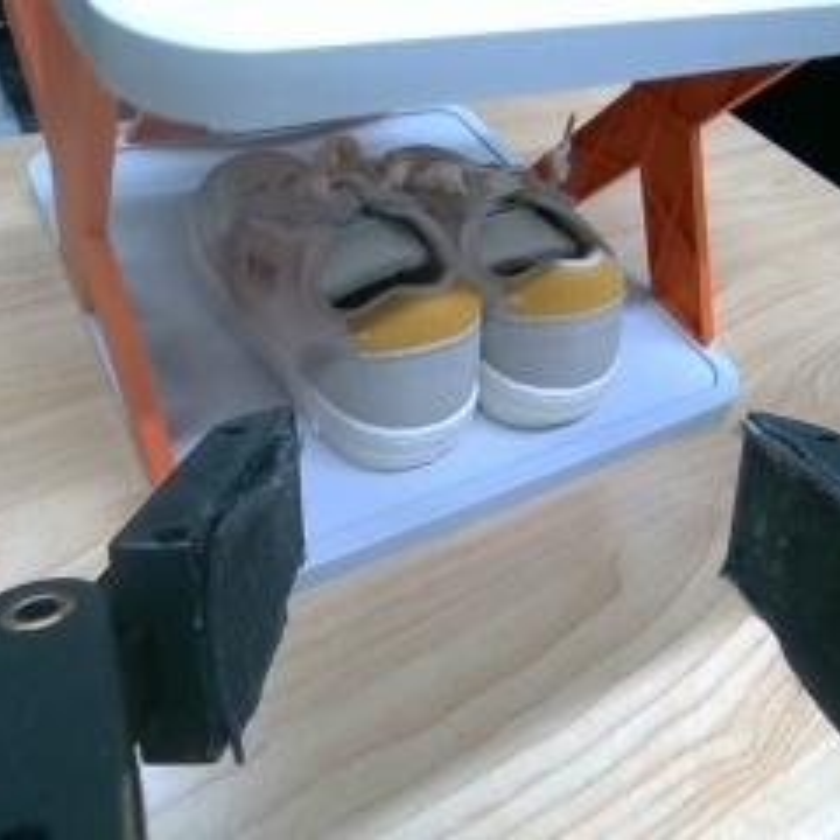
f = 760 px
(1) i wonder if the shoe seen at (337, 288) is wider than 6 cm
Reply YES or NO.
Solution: YES
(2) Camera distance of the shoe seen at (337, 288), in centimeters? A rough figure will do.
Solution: 26
